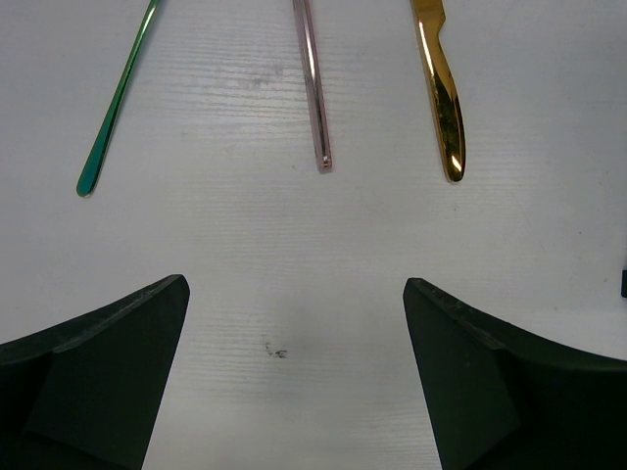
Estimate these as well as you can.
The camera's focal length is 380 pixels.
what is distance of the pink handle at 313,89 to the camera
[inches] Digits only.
9.8
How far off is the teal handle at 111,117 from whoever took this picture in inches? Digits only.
9.9
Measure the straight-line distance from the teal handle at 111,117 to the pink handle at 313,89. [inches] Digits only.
5.3
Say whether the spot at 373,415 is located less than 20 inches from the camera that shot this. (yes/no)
yes
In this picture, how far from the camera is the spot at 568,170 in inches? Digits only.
10.0
